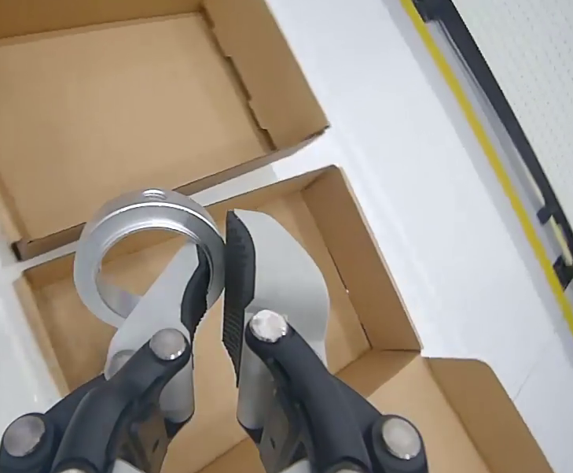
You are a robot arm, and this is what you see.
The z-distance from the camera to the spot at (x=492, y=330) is 1.38 meters.
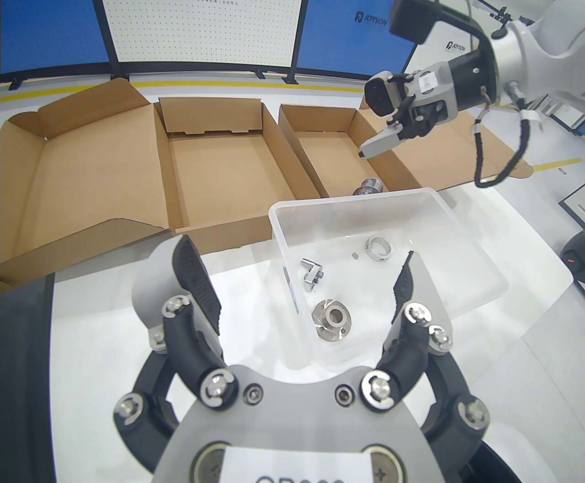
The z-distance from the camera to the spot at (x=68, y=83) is 1.37 meters.
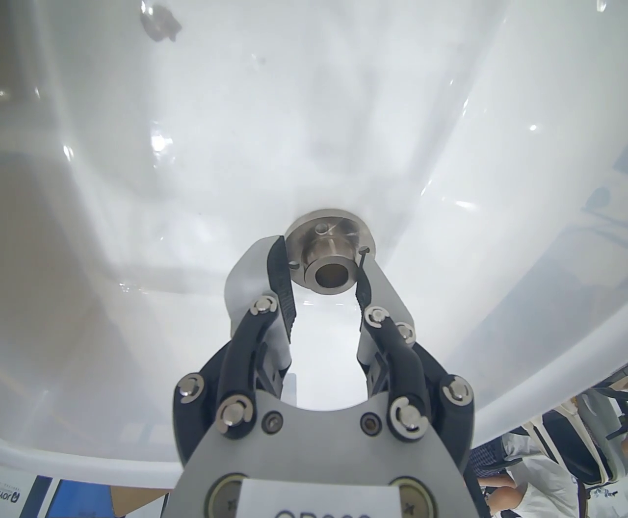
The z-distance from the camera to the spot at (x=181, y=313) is 0.17 meters.
